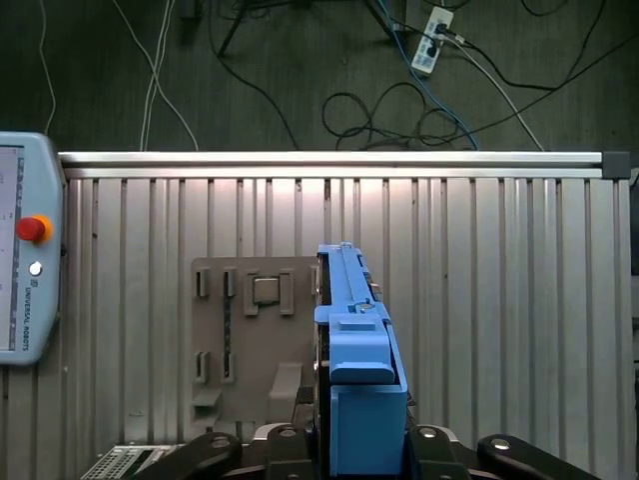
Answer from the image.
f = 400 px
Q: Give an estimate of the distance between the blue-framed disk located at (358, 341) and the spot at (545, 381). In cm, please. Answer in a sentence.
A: They're about 54.2 centimetres apart.
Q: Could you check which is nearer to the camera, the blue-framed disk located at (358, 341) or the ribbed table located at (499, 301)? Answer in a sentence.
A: The blue-framed disk is nearer the lens.
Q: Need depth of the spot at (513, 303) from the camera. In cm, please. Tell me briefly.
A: 53.6 centimetres.
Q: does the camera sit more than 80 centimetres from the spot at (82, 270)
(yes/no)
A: no
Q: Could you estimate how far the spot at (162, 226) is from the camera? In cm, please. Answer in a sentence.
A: It's roughly 53.7 centimetres from the lens.
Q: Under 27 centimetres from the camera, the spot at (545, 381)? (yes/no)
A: no
